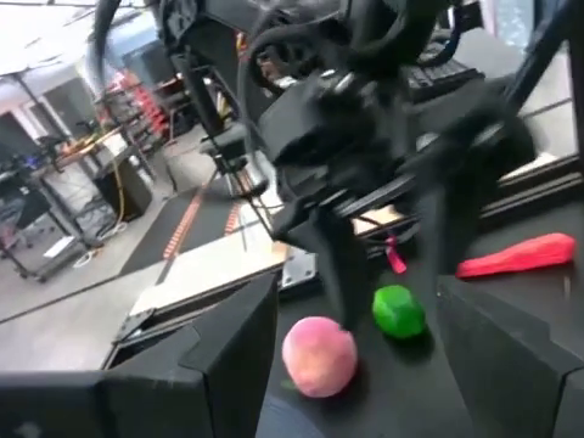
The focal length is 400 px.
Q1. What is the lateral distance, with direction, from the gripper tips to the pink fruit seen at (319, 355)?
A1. 0.014 meters left.

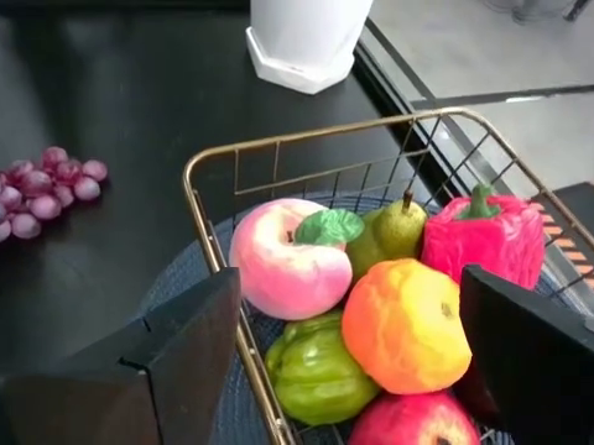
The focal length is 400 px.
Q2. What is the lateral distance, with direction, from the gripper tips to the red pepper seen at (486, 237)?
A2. 0.084 meters right.

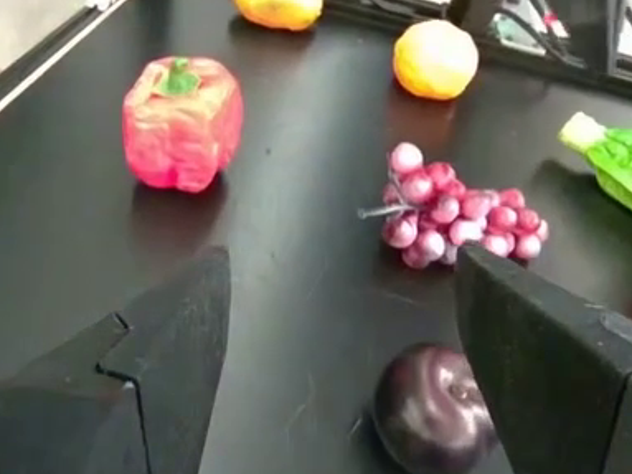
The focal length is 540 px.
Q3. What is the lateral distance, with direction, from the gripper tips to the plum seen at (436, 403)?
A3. 0.047 meters right.

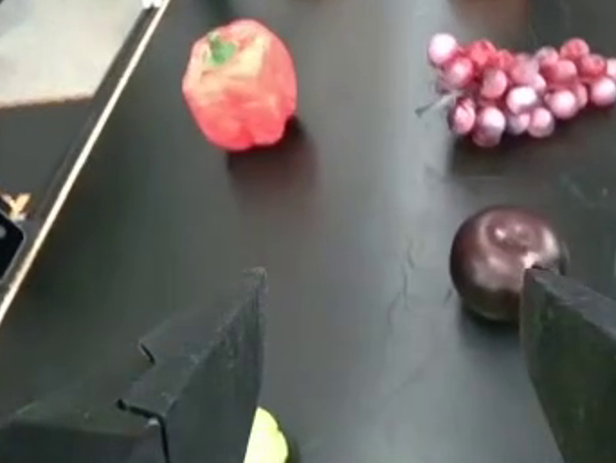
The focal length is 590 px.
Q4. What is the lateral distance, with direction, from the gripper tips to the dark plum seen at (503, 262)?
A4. 0.062 meters right.

